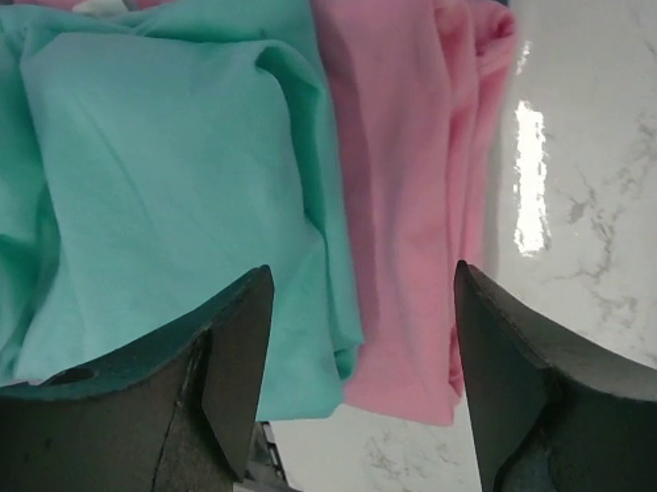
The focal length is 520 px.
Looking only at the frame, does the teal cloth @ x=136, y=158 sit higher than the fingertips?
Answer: Yes
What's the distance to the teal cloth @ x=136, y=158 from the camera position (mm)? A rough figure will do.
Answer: Approximately 183 mm
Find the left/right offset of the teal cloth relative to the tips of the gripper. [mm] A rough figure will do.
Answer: 81 mm left
